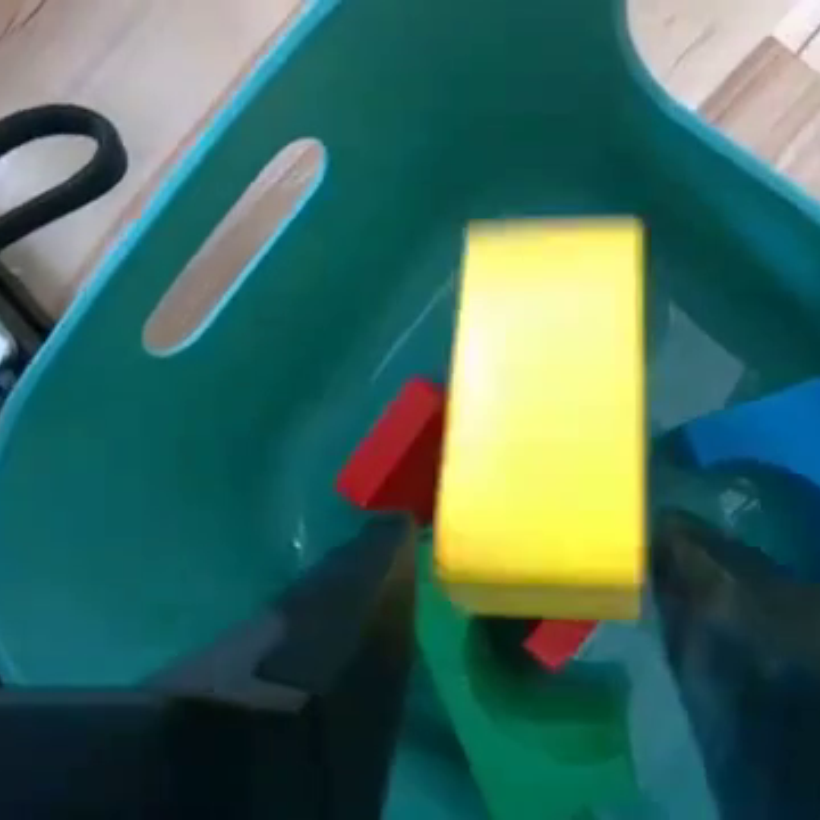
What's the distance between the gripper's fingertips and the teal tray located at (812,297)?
The gap is 80 millimetres.
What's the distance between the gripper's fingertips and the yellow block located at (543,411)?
The gap is 20 millimetres.
